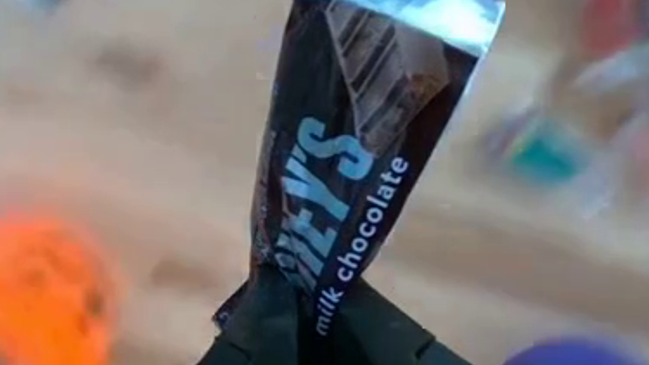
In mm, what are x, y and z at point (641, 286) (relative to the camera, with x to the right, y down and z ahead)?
(177, 59, 333)

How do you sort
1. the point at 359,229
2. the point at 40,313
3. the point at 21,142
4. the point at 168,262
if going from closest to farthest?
1. the point at 359,229
2. the point at 40,313
3. the point at 21,142
4. the point at 168,262

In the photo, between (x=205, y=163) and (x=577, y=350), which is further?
(x=577, y=350)

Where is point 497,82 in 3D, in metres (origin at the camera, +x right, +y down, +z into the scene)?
(0.085, -0.050, 0.290)

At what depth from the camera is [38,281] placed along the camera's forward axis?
0.23 m

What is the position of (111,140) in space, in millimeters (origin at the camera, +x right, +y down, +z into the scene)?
(-110, -21, 279)

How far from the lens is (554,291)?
32.9 centimetres

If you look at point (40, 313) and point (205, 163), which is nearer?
point (40, 313)

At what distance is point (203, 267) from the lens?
30.4 cm

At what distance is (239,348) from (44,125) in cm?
24.7

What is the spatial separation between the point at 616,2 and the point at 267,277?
0.25m

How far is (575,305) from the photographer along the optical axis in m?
0.33

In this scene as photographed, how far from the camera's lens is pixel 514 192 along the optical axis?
0.31 meters

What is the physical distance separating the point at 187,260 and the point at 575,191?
0.688 feet

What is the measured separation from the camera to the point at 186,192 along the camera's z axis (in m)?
0.29

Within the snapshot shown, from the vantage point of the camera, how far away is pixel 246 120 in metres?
0.28

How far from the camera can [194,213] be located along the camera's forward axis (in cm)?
29.4

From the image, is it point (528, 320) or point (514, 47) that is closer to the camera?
point (514, 47)

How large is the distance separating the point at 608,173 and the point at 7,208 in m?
0.32

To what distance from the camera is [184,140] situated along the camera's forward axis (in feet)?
0.93

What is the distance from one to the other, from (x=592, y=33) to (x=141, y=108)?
0.22m

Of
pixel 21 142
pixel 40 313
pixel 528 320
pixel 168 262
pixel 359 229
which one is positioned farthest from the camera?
pixel 528 320

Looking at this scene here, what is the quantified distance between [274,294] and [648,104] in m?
0.27
